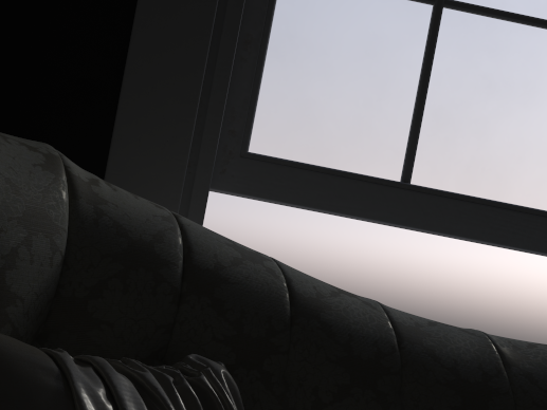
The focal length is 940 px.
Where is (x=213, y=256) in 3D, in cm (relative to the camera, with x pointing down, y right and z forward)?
(9, -10, 162)

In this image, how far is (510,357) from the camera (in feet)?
5.72

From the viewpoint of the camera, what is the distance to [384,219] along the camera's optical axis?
7.46 feet

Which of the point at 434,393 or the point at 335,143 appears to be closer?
the point at 434,393

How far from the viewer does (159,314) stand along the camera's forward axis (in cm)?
151

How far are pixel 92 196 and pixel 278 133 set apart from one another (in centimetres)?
82

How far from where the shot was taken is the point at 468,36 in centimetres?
237

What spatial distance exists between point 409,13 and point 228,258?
0.99 m

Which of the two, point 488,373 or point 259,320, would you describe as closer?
point 259,320

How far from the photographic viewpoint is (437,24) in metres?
2.35

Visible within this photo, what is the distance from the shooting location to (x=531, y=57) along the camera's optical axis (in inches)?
94.1

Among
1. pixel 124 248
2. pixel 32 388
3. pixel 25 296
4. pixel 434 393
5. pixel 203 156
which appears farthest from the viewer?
pixel 203 156

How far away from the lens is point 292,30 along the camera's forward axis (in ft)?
7.58

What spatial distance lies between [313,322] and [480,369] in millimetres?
320

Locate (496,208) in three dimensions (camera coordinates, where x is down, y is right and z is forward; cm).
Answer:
(1, 53, 232)

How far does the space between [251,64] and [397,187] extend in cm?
45

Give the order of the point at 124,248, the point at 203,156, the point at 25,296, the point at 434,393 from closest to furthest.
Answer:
the point at 25,296 < the point at 124,248 < the point at 434,393 < the point at 203,156

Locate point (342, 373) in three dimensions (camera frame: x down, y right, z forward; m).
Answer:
(0.29, 0.12, 1.58)

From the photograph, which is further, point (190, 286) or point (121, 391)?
point (190, 286)

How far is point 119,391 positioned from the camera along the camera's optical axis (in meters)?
1.22

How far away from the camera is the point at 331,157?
2298mm

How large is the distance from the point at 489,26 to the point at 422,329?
3.13ft

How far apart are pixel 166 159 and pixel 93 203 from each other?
0.61 metres
